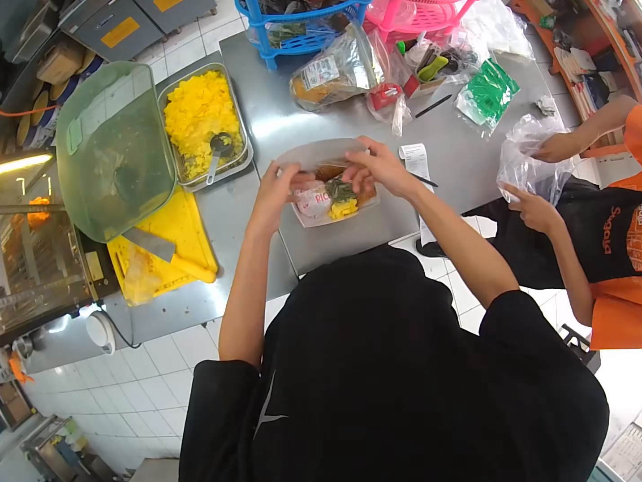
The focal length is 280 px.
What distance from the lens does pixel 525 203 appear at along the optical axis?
1.643 ft

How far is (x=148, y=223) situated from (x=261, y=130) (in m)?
0.390

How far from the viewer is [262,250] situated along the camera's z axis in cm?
44.1

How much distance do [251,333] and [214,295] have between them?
301 millimetres

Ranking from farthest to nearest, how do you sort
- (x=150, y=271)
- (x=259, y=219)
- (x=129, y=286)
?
(x=150, y=271) → (x=129, y=286) → (x=259, y=219)

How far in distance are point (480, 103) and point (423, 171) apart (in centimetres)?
27.8

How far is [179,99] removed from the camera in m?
0.579

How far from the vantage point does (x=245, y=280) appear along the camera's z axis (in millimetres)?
427

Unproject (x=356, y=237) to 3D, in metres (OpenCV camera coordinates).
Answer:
(0.098, -0.009, 0.759)

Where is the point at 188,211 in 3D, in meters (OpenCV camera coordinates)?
(-0.337, -0.075, 0.639)

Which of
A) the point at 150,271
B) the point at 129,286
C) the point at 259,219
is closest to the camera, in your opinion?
the point at 259,219

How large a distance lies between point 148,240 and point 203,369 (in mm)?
434

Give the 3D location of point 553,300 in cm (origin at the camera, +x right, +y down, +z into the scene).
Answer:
(190.6, 49.2, 161.4)

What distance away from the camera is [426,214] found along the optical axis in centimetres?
44.7

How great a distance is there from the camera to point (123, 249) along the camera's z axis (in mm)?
653

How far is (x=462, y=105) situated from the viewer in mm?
594

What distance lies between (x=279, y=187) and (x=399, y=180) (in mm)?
202

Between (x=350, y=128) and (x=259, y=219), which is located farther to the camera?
(x=350, y=128)

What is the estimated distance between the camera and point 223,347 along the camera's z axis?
41.1cm

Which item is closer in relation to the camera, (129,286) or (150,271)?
(129,286)

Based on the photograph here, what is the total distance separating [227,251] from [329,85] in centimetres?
45.9

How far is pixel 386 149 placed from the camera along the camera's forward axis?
18.75 inches
